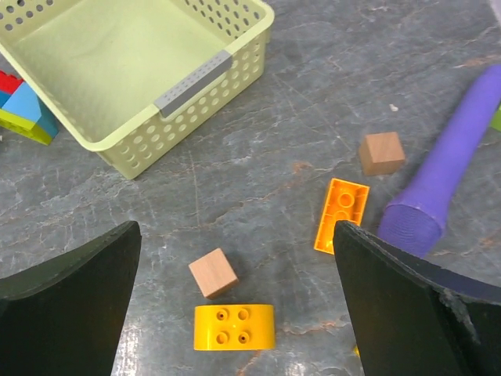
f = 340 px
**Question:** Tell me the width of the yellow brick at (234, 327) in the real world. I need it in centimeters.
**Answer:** ~3.2 cm

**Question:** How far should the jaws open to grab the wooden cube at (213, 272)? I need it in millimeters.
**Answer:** ~31 mm

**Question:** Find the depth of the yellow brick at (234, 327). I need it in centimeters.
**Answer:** ~25.1 cm

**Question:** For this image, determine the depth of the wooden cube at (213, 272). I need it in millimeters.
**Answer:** ~275 mm

